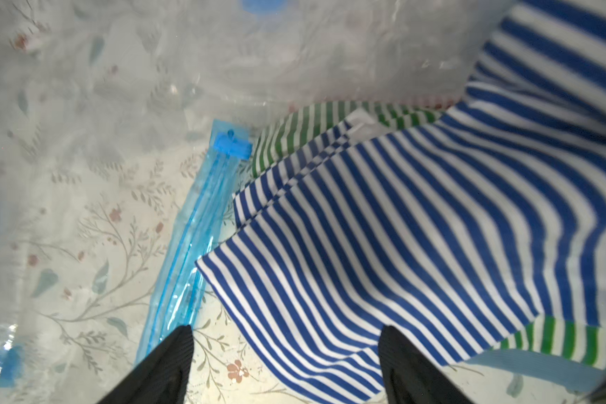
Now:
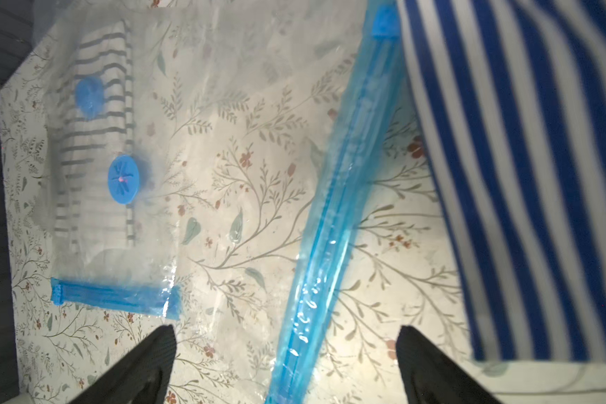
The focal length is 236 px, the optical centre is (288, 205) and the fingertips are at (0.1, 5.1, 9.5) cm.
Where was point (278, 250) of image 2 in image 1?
[142, 298]
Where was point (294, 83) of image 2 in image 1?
[166, 157]
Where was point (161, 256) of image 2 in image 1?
out of view
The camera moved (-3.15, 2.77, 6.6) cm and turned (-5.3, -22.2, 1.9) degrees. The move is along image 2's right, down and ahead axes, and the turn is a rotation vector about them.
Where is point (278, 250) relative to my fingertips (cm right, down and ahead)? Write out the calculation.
Match in image 1: (142, 298)
Lens distortion: small
Without the rotation = (142, 298) rotated by (5.3, 22.2, -1.9) degrees = (253, 266)
Shift in x = 253 − 278 = -25 px
Pixels from centre = 253 − 288 = -35 px
Depth = (focal length × move right − pixels from centre × move ahead) ÷ shift = (236 × (-3.15) − (-35) × 6.6) ÷ (-25) = (-743.4 − (-231)) ÷ (-25) = -512.4 ÷ (-25) = 20.5 cm
Right of the camera ≈ -0.8 cm
Down from the camera ≈ 3.6 cm
From the fingertips = (right, down, depth) − fingertips = (-0.8, 3.6, 20.5) − (0.1, 5.1, 9.5) = (-0.9, -1.5, 11.0) cm
Between the fingers? no
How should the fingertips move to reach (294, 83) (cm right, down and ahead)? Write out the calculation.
Match in image 1: (166, 157)
Lens distortion: small, but non-square pixels can throw off triangulation
Depth by eye ≈ 19.3 cm
Right of the camera ≈ 0.5 cm
Down from the camera ≈ -9.3 cm
From the fingertips = (right, down, depth) − fingertips = (0.5, -9.3, 19.3) − (0.1, 5.1, 9.5) = (0.4, -14.4, 9.8) cm
Between the fingers? no
